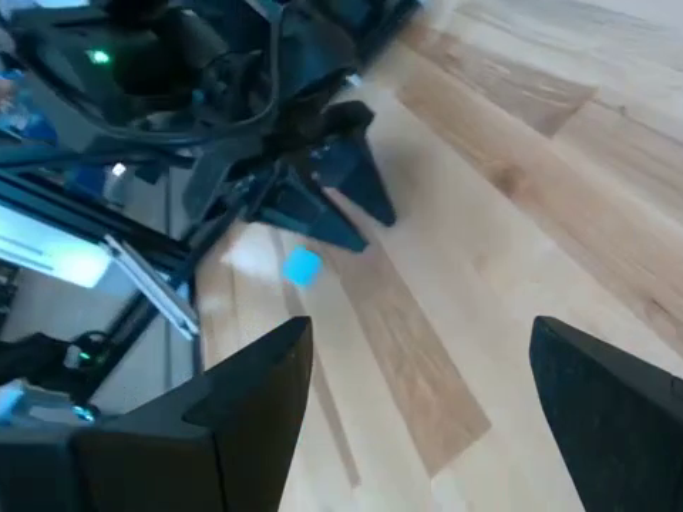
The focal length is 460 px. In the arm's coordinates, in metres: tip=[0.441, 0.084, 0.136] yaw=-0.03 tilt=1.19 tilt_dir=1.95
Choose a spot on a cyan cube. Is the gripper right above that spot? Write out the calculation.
Cyan cube: pixel (299, 266)
Spot straight below the gripper: (640, 456)
Offset right in the image ≈ -0.220 m
Offset up in the image ≈ 0.196 m
Image right, in the arm's axes = (cos(yaw), sin(yaw)) = (cos(-0.03), sin(-0.03)) = (1.000, -0.030)
Image up, in the arm's axes = (-sin(yaw), cos(yaw)) = (0.030, 1.000)
Move = offset right × image right + offset up × image up = -0.220 × (1.000, -0.030) + 0.196 × (0.030, 1.000) = (-0.214, 0.203) m
New position = tip + move = (0.441, 0.084) + (-0.214, 0.203) = (0.227, 0.287) m
Length of the move = √((-0.214)² + 0.203²) = 0.295 m
Lined up (within 0.02 m)? 0.295 ≥ 0.02, so no
